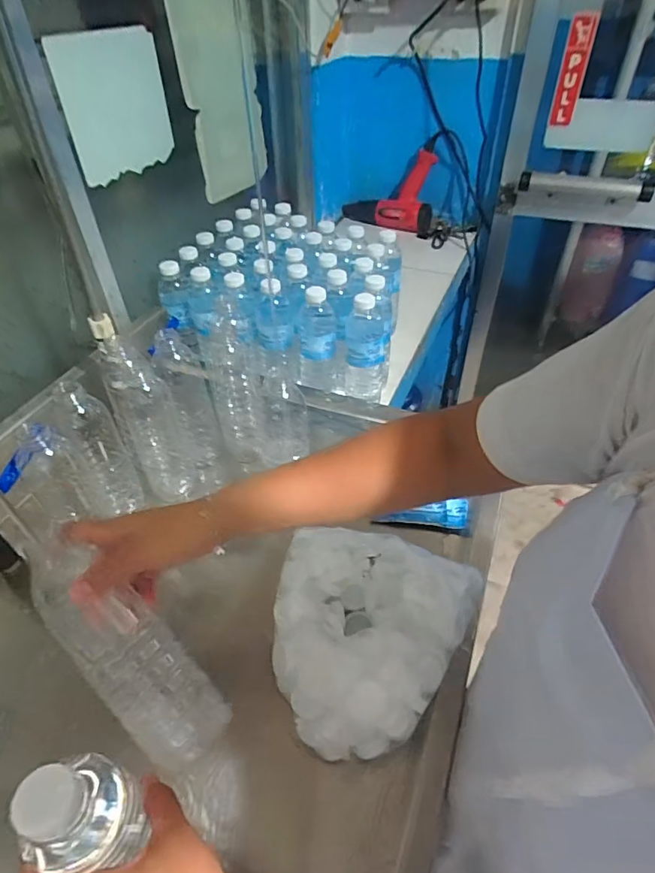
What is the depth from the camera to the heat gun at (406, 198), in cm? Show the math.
Edges: (342, 210), (431, 210)
Physical span parallel to the image plane ~ 25.6 cm
Apparent span = 431 - 342 = 89 px
Focal length ~ 480 px
Distance = focal length * physical span / apparent span = 480 * 25.6 / 89 = 138.1 cm
